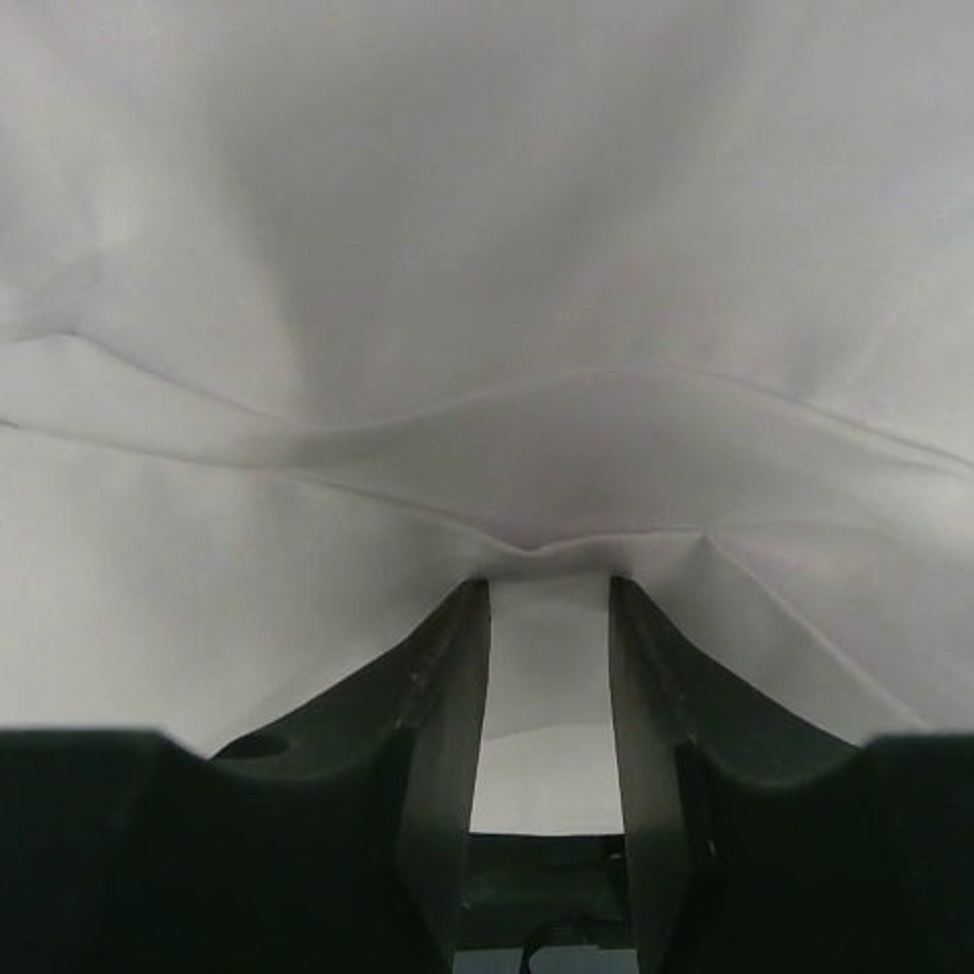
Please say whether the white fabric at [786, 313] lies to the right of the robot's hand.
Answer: yes
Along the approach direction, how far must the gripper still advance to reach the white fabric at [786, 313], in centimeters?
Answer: 1 centimetre
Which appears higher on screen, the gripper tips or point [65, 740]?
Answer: the gripper tips
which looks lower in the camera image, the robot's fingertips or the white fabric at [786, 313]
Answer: the robot's fingertips
